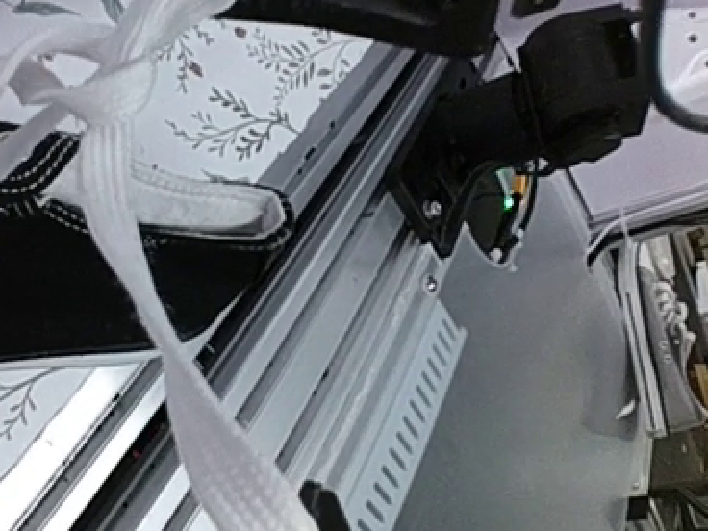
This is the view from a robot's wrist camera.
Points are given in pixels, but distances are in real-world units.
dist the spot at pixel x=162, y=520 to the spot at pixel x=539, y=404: 34.8 centimetres
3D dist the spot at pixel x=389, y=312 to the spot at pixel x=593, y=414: 34.3 centimetres
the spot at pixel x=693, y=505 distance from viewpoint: 315.6 centimetres
